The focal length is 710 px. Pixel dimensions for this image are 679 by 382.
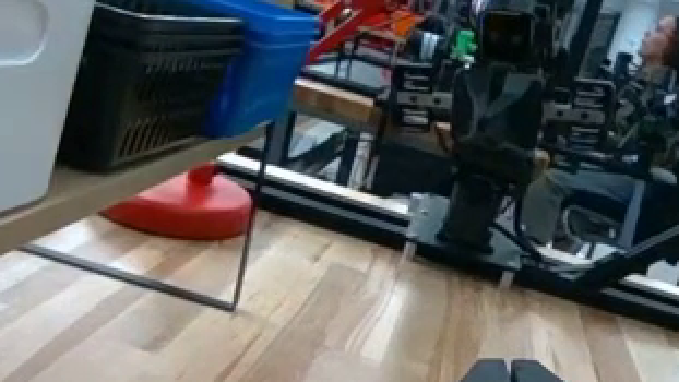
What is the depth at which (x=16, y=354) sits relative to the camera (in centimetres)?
43.8

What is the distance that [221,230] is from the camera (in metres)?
0.676

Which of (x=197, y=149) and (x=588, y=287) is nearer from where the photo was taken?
(x=197, y=149)

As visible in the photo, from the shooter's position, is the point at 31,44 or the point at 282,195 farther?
the point at 282,195

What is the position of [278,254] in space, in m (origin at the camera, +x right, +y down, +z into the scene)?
(-0.054, 0.060, 0.672)

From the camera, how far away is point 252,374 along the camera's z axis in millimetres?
466

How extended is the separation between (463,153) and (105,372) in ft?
1.277

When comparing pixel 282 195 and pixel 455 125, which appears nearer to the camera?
pixel 455 125

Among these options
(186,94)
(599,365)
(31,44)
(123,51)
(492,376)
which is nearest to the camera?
(492,376)

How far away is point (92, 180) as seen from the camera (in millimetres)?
302

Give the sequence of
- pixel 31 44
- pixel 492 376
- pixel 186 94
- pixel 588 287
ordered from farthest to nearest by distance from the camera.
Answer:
1. pixel 588 287
2. pixel 186 94
3. pixel 31 44
4. pixel 492 376

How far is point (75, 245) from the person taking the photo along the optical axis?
59.9 cm

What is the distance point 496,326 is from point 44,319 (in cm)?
35.9

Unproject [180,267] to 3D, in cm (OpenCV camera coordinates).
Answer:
(-12.7, 6.4, 59.9)

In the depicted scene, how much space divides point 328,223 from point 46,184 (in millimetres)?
514

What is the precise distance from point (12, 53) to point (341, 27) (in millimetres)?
479

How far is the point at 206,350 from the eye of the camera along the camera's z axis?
0.486 meters

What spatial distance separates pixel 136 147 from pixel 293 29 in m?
0.140

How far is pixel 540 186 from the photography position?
0.730 meters

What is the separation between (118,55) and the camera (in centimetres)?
28.4

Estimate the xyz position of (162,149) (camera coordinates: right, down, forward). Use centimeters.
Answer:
(-8.1, -1.8, 35.2)

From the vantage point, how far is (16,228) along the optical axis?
25.0 cm

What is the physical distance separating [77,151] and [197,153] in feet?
0.296
